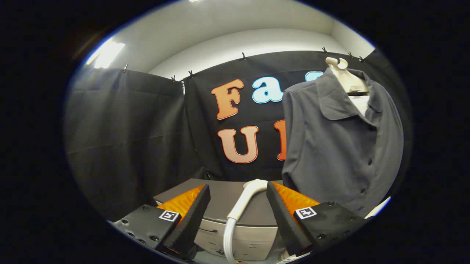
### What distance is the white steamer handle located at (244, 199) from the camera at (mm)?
approximately 350 mm

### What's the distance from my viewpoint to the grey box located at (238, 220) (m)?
approximately 0.271 m

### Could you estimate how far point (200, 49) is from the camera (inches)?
approximately 50.5 in

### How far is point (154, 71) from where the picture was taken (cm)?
approximately 171.5 cm

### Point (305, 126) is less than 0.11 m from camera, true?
no

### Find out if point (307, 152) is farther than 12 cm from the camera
yes

